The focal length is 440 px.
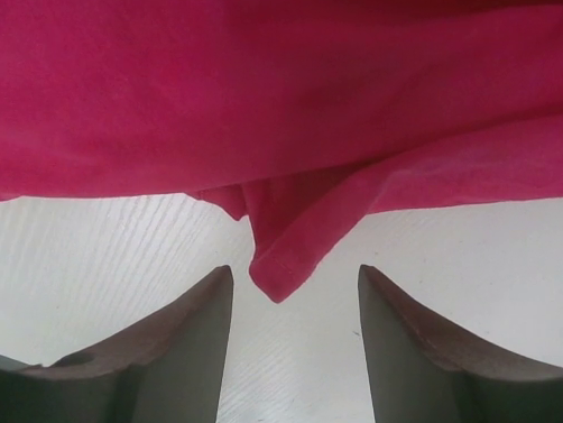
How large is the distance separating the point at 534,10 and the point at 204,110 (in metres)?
0.102

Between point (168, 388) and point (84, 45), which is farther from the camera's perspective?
point (84, 45)

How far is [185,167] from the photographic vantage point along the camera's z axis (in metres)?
0.166

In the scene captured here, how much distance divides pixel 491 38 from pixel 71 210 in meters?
0.194

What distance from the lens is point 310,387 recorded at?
298mm

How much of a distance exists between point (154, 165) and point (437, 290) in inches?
6.11

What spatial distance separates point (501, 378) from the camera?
0.057 metres

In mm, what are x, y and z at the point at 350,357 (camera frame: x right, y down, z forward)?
(44, 92, 270)

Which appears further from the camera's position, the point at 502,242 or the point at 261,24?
the point at 502,242

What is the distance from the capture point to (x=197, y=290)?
0.124m

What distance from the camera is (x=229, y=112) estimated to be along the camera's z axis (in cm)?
14.9

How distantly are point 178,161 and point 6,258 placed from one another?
147mm

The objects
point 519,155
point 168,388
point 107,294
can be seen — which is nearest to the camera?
point 168,388

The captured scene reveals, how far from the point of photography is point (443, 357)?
74 mm

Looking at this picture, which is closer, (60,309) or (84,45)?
(84,45)

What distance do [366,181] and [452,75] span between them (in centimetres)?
4.3

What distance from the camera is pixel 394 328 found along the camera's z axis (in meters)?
0.094

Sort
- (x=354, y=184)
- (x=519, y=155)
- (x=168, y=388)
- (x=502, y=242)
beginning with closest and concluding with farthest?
(x=168, y=388) < (x=519, y=155) < (x=354, y=184) < (x=502, y=242)

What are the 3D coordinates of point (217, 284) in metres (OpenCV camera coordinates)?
(-0.019, 0.021, 0.128)

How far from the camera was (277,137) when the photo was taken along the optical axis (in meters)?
0.153

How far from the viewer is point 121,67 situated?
13.9cm

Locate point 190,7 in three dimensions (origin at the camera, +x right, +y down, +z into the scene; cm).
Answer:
(-2.6, -5.8, 12.8)

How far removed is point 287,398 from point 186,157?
217mm
